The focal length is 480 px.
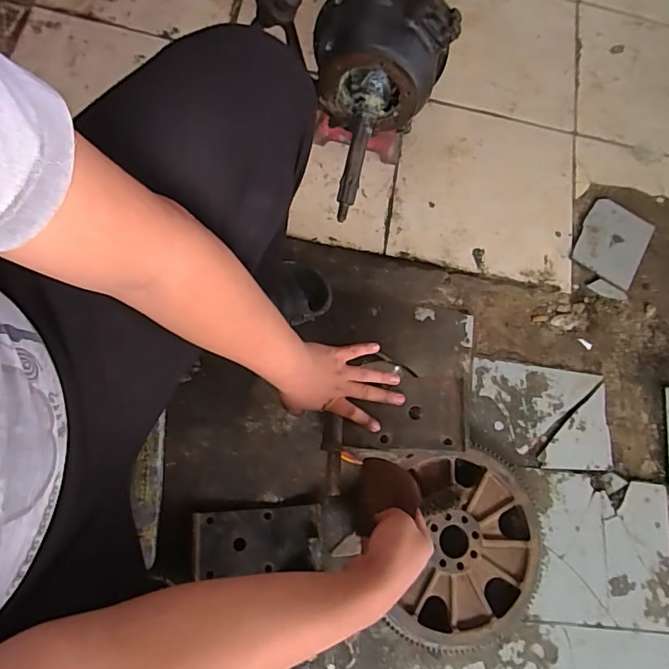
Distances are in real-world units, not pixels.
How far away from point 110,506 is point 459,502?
51.0 cm

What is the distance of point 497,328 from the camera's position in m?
0.91

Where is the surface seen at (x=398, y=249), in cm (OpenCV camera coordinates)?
(12.6, -16.7, 93.0)

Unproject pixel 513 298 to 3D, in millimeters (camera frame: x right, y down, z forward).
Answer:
(348, -69, 922)

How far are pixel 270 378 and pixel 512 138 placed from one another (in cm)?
79.6

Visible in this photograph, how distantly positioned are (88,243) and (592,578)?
901mm

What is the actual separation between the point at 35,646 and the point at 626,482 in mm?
894

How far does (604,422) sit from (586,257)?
0.32 meters

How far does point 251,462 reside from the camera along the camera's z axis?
0.80 metres

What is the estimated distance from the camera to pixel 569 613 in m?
0.78

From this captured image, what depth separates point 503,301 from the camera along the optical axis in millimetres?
921

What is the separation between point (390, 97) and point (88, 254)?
1.725ft

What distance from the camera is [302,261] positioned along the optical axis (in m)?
0.88

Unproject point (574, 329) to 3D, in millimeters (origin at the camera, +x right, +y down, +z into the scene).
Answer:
(464, -9, 916)

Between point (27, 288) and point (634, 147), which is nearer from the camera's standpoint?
point (27, 288)

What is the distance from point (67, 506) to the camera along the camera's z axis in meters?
0.40

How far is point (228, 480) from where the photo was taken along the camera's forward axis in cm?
78.2

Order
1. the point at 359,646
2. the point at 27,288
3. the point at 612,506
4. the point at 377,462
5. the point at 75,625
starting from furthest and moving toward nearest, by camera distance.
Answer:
1. the point at 612,506
2. the point at 359,646
3. the point at 377,462
4. the point at 27,288
5. the point at 75,625

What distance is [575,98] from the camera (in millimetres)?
1020

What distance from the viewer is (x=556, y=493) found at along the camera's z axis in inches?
32.77

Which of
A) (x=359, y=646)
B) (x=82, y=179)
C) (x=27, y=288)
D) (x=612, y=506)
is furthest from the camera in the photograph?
(x=612, y=506)

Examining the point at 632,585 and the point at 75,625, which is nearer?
the point at 75,625

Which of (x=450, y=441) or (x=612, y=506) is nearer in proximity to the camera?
(x=450, y=441)
